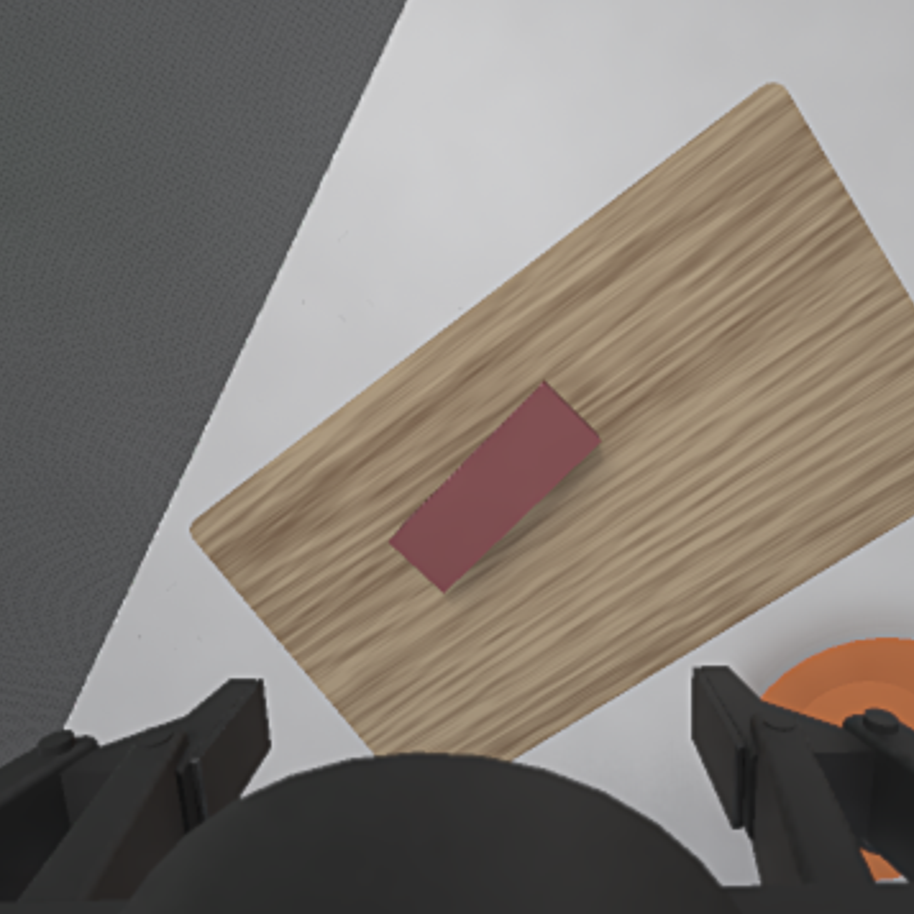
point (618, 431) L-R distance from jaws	right by 2.6 in
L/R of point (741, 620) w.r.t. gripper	right
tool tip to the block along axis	8.7 in
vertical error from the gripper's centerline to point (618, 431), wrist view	up by 0.9 in
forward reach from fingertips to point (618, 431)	9.9 in
